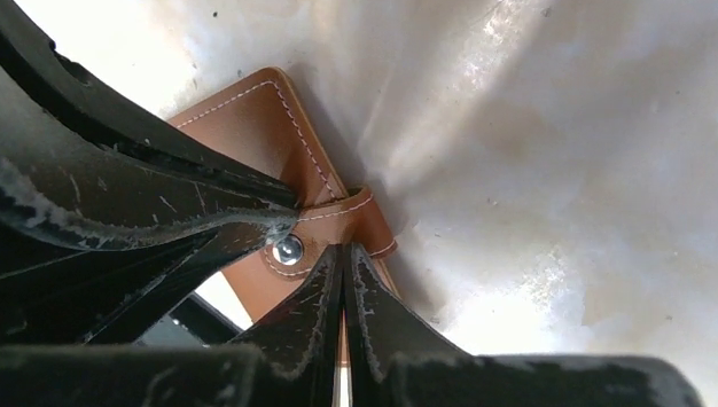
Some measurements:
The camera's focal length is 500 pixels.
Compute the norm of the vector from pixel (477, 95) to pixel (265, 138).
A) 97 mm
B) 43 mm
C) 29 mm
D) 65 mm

D

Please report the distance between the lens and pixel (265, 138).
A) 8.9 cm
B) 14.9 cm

B

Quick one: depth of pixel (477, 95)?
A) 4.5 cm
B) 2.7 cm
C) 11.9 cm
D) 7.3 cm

C

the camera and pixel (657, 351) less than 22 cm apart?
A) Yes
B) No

A

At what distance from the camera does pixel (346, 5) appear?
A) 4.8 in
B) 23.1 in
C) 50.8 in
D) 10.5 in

A

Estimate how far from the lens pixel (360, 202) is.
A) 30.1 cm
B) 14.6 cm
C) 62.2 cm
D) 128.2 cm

B

